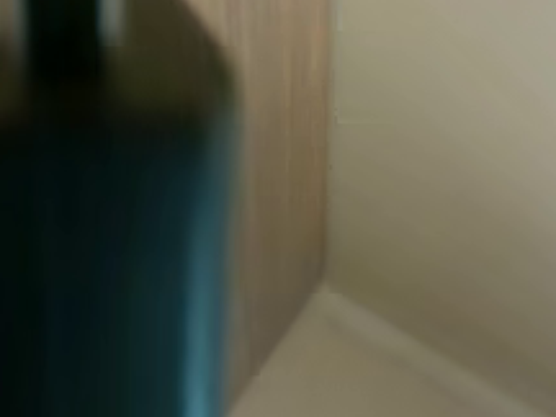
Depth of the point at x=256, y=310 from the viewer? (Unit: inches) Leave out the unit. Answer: 32.4
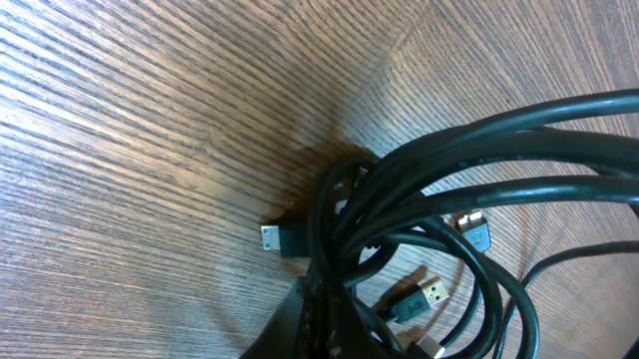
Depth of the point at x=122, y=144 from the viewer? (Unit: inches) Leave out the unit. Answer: 3.5
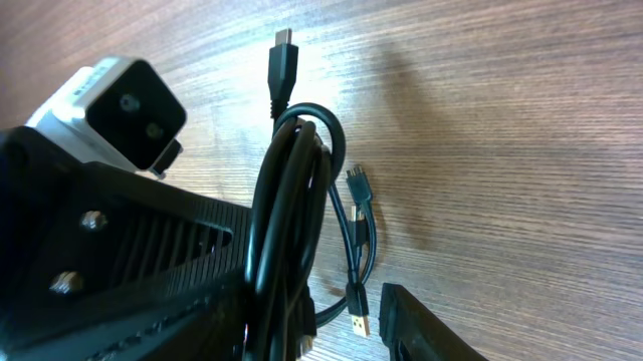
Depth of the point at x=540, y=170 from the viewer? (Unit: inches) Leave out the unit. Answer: 7.5
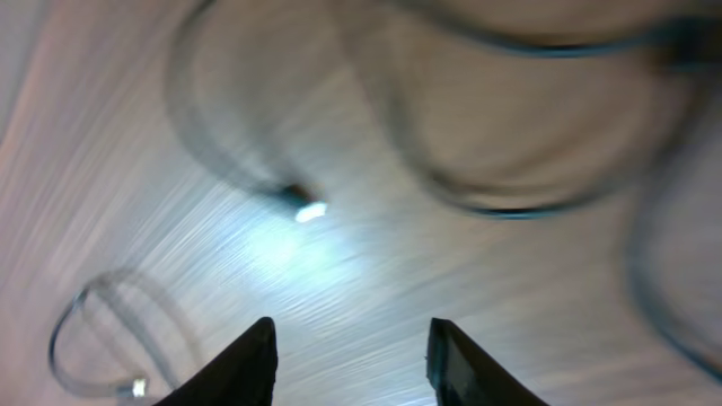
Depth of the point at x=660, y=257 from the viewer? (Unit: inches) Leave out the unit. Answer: 6.9
